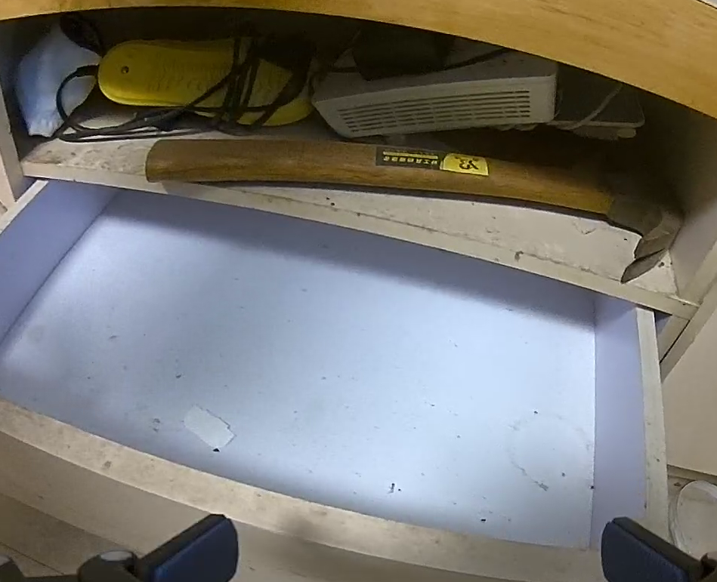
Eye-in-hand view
The image puts the spot at pixel (655, 572) at a depth of 8.9 centimeters.
From the camera's viewpoint, the closer of the spot at pixel (424, 23) and the spot at pixel (62, 416) is the spot at pixel (424, 23).
Measured in 3D, the distance from the spot at pixel (90, 64) to the spot at pixel (601, 20) is 32.3 centimeters.
The distance between the lens and the spot at pixel (468, 341) is 36.4 centimeters.
